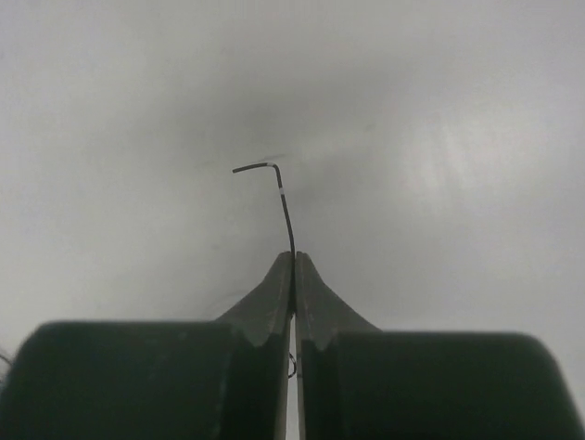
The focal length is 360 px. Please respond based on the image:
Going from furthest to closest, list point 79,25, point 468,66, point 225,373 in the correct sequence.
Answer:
point 79,25
point 468,66
point 225,373

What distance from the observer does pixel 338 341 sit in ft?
0.110

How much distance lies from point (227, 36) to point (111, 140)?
8.9 cm

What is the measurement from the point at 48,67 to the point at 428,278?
24.6cm

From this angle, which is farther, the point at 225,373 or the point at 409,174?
the point at 409,174

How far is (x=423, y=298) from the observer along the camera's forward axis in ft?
0.611

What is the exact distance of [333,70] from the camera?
183 mm

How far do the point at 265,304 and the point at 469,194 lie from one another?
0.431 ft

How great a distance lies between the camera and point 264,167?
194 mm

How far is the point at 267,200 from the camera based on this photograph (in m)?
0.196

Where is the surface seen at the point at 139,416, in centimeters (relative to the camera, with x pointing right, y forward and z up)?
(-1.2, 2.9, -1.6)

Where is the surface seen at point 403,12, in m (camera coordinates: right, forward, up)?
(0.054, 0.174, 0.101)

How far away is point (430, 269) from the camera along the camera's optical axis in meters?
0.184

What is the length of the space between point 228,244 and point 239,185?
0.111 ft

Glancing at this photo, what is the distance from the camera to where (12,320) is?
9.32 inches

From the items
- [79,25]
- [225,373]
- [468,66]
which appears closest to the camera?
[225,373]

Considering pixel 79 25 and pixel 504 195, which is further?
pixel 79 25

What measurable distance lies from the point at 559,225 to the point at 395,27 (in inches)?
4.90

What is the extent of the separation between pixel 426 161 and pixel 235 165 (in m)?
0.099

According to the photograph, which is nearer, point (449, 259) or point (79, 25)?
point (449, 259)

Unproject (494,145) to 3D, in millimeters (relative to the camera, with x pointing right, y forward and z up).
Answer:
(98, 173, 36)

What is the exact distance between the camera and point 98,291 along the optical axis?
22.2 cm

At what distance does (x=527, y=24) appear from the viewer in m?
0.165
